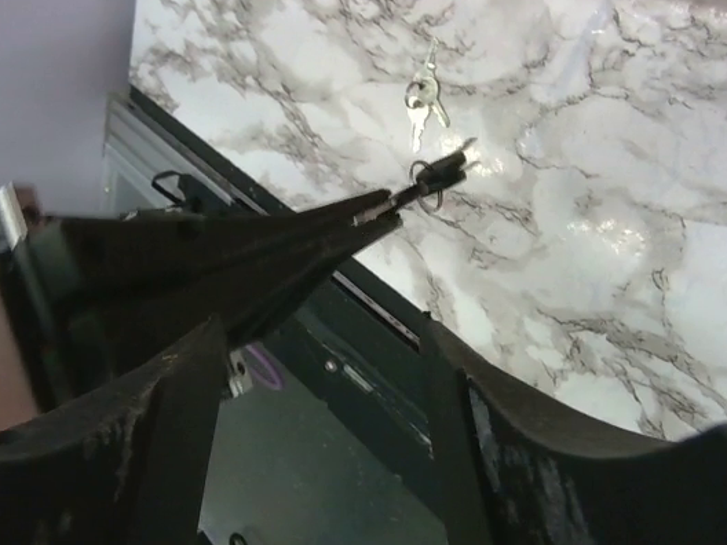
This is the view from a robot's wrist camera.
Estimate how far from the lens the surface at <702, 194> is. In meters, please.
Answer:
about 0.301m
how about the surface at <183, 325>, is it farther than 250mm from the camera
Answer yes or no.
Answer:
no
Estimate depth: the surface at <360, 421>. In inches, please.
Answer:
about 20.4in
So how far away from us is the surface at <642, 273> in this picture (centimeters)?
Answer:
about 33.0cm
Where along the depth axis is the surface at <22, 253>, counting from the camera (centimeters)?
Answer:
about 14.5cm
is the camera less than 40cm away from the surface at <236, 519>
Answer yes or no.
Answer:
no
